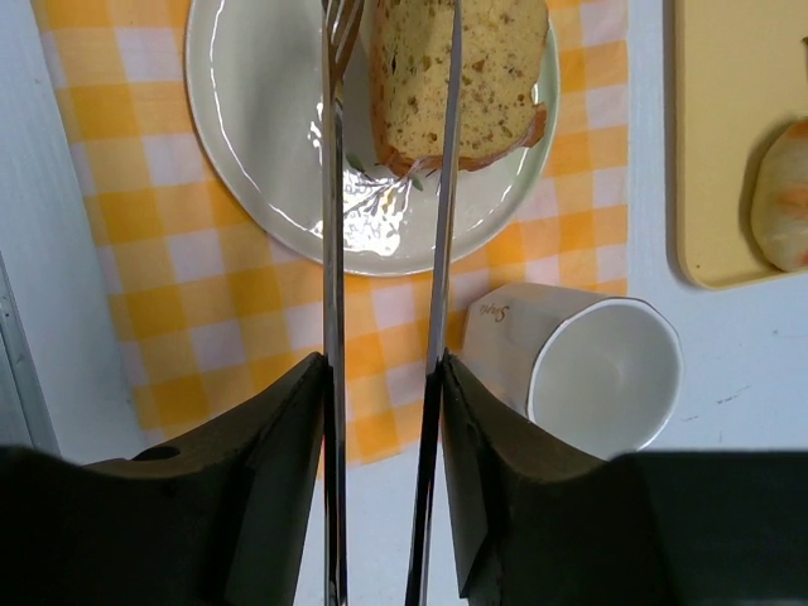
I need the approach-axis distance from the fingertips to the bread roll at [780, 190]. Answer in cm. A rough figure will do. About 20 centimeters.
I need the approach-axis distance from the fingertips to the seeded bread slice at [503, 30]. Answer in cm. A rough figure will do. About 16 centimeters.
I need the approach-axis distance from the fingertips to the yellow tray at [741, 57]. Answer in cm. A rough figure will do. About 27 centimeters.
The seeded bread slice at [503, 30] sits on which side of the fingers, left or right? Right.
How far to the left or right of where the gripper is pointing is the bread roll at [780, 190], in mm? Right 266 millimeters.
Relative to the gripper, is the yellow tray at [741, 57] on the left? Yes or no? No.
